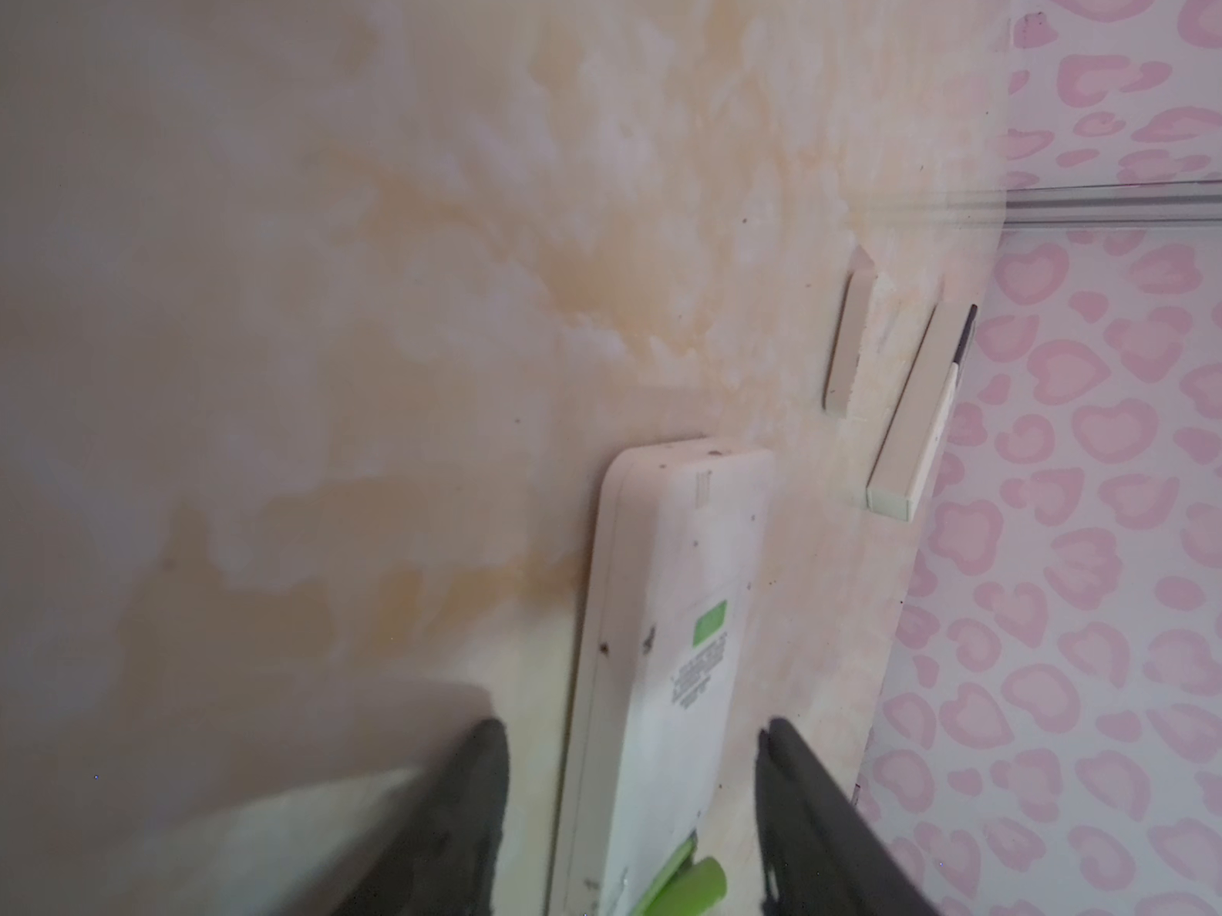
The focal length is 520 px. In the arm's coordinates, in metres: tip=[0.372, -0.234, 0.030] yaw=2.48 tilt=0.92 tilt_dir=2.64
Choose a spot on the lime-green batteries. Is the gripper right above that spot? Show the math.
Lime-green batteries: at (698, 880)
Going straight down, the gripper lands at: (543, 696)
Gap right in the image ≈ 0.036 m
Gap up in the image ≈ -0.077 m
Image right, in the arm's axes = (cos(yaw), sin(yaw)) = (cos(2.48), sin(2.48)) = (-0.789, 0.614)
Image up, in the arm's axes = (-sin(yaw), cos(yaw)) = (-0.614, -0.789)
Move = gap right × image right + gap up × image up = 0.036 × (-0.789, 0.614) + (-0.077) × (-0.614, -0.789) = (0.019, 0.083) m
Goal = tip + move = (0.372, -0.234) + (0.019, 0.083) = (0.391, -0.151) m
Distance to move = √(0.019² + 0.083²) = 0.085 m
Lined up (within 0.02 m)? 0.085 ≥ 0.02, so no
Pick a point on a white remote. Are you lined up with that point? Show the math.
White remote: at (679, 591)
Going straight down, the gripper lands at: (543, 696)
Gap right in the image ≈ 0.022 m
Gap up in the image ≈ 0.019 m
Image right, in the arm's axes = (cos(yaw), sin(yaw)) = (cos(2.48), sin(2.48)) = (-0.789, 0.614)
Image up, in the arm's axes = (-sin(yaw), cos(yaw)) = (-0.614, -0.789)
Move = gap right × image right + gap up × image up = 0.022 × (-0.789, 0.614) + 0.019 × (-0.614, -0.789) = (-0.029, -0.001) m
Goal = tip + move = (0.372, -0.234) + (-0.029, -0.001) = (0.343, -0.235) m
Distance to move = √((-0.029)² + (-0.001)²) = 0.029 m
Lined up (within 0.02 m)? 0.029 ≥ 0.02, so no
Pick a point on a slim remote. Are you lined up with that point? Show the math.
Slim remote: at (910, 408)
Going straight down, the gripper lands at: (543, 696)
Gap right in the image ≈ 0.306 m
Gap up in the image ≈ -0.004 m
Image right, in the arm's axes = (cos(yaw), sin(yaw)) = (cos(2.48), sin(2.48)) = (-0.789, 0.614)
Image up, in the arm's axes = (-sin(yaw), cos(yaw)) = (-0.614, -0.789)
Move = gap right × image right + gap up × image up = 0.306 × (-0.789, 0.614) + (-0.004) × (-0.614, -0.789) = (-0.239, 0.191) m
Goal = tip + move = (0.372, -0.234) + (-0.239, 0.191) = (0.133, -0.043) m
Distance to move = √((-0.239)² + 0.191²) = 0.306 m
Lined up (within 0.02 m)? 0.306 ≥ 0.02, so no
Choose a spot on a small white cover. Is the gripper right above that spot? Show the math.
Small white cover: at (847, 342)
Going straight down, the gripper lands at: (543, 696)
Gap right in the image ≈ 0.159 m
Gap up in the image ≈ 0.050 m
Image right, in the arm's axes = (cos(yaw), sin(yaw)) = (cos(2.48), sin(2.48)) = (-0.789, 0.614)
Image up, in the arm's axes = (-sin(yaw), cos(yaw)) = (-0.614, -0.789)
Move = gap right × image right + gap up × image up = 0.159 × (-0.789, 0.614) + 0.050 × (-0.614, -0.789) = (-0.156, 0.058) m
Goal = tip + move = (0.372, -0.234) + (-0.156, 0.058) = (0.216, -0.176) m
Distance to move = √((-0.156)² + 0.058²) = 0.166 m
Lined up (within 0.02 m)? 0.166 ≥ 0.02, so no
